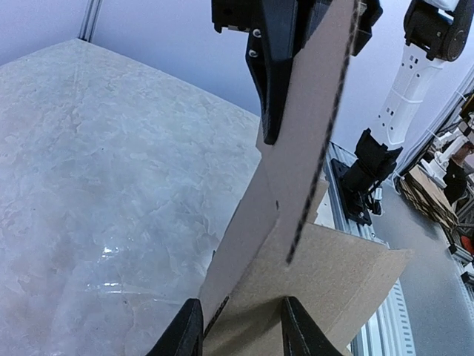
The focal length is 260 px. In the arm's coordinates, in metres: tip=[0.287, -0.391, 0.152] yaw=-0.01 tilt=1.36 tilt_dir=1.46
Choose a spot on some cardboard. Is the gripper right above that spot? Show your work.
Cardboard: at (272, 256)
Spot straight below the gripper: (241, 308)
Gap right in the picture ≈ 0.000 m
Gap up in the picture ≈ 0.009 m
Picture right, in the arm's axes = (cos(yaw), sin(yaw)) = (cos(-0.01), sin(-0.01)) = (1.000, -0.010)
Picture up, in the arm's axes = (-sin(yaw), cos(yaw)) = (0.010, 1.000)
Move = gap right · picture right + gap up · picture up = 0.000 · (1.000, -0.010) + 0.009 · (0.010, 1.000) = (0.000, 0.009) m
Target = tip + move = (0.287, -0.391) + (0.000, 0.009) = (0.287, -0.382) m
Distance to move = √(0.000² + 0.009²) = 0.009 m
Lined up (within 0.02 m)? 0.009 < 0.02, so yes
